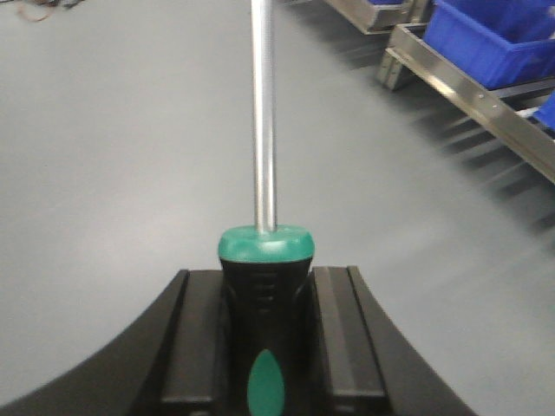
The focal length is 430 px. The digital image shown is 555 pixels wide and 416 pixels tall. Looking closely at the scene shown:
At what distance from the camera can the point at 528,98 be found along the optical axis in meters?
1.476

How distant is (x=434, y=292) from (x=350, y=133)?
71.0 cm

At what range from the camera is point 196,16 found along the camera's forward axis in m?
2.210

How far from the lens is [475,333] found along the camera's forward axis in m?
1.223

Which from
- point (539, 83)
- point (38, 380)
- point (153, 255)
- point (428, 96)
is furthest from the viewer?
point (428, 96)

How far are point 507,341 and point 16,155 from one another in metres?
1.660

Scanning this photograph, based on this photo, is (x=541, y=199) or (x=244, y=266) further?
(x=541, y=199)

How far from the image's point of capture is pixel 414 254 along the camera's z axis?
4.509ft

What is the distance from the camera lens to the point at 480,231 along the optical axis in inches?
57.60

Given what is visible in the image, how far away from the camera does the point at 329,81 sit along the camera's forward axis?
1939mm

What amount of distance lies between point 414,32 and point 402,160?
484 mm

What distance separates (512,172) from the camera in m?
1.668

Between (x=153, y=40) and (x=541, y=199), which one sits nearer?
(x=541, y=199)

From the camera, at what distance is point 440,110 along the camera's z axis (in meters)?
1.879

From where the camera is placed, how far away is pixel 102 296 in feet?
3.887

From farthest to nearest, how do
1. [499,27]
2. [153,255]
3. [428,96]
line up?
[428,96] > [499,27] > [153,255]

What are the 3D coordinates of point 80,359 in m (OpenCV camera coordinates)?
(-0.464, 0.424, 1.071)

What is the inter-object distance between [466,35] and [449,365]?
1.034 meters

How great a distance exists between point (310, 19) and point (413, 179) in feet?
3.827

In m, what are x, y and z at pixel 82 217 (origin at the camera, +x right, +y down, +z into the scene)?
(-0.575, 0.090, 1.343)

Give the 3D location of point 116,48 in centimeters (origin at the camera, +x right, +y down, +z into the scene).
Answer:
(-68.3, -63.8, 195.4)

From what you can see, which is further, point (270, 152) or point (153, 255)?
point (153, 255)
